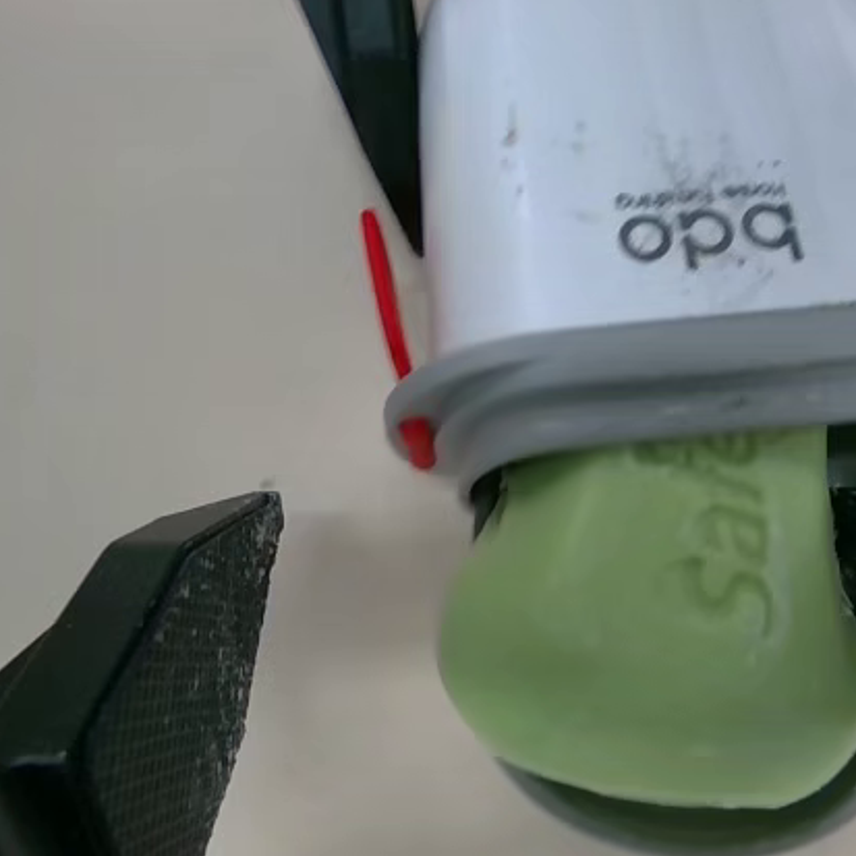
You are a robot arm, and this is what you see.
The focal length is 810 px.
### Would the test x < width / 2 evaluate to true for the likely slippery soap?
no

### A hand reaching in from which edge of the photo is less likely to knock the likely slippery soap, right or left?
left

